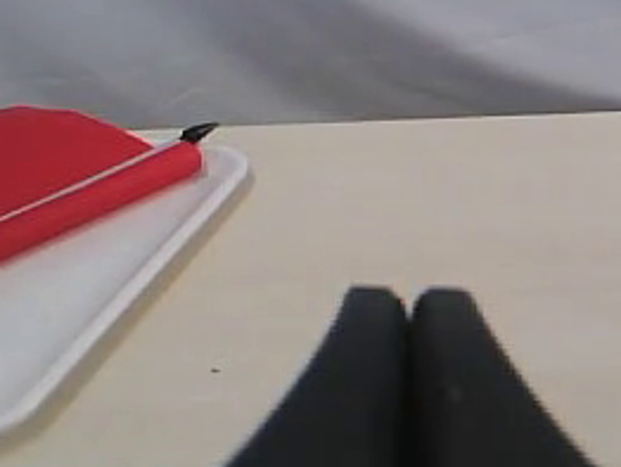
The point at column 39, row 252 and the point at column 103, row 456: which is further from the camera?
point at column 39, row 252
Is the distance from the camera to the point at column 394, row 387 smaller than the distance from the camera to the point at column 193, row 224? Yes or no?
yes
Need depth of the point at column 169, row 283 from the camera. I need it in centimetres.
56.1
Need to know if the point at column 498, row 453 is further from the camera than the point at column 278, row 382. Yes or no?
no
